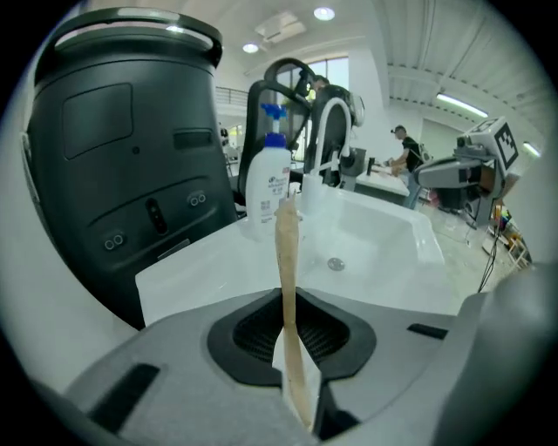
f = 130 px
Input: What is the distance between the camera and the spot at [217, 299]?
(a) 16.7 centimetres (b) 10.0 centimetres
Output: a
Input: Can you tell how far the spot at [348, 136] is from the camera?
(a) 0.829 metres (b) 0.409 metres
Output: b
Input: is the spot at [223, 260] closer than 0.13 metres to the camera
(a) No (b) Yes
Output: a
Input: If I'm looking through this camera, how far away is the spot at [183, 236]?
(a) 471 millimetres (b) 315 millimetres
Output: b
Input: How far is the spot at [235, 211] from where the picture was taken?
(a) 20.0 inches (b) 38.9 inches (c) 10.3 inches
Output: a
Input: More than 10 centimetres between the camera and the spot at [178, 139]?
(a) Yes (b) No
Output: a
